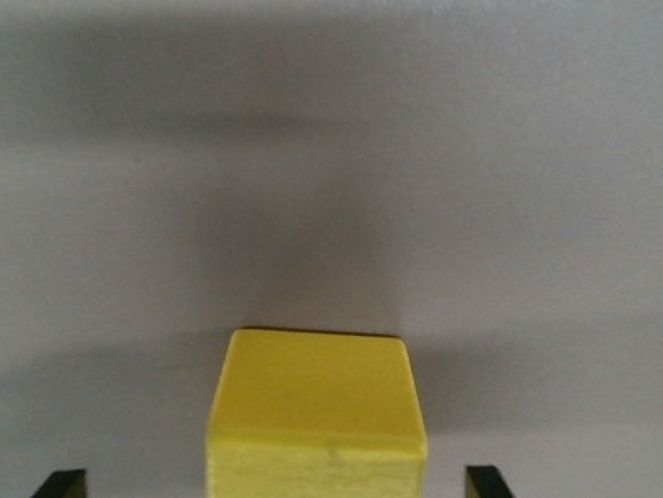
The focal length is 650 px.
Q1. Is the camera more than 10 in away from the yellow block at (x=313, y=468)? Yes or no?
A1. no

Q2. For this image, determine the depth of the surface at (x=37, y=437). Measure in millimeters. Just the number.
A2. 190

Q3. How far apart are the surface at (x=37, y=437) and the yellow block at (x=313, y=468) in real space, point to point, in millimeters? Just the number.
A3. 98

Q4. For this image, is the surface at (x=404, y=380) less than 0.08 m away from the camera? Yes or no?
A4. no

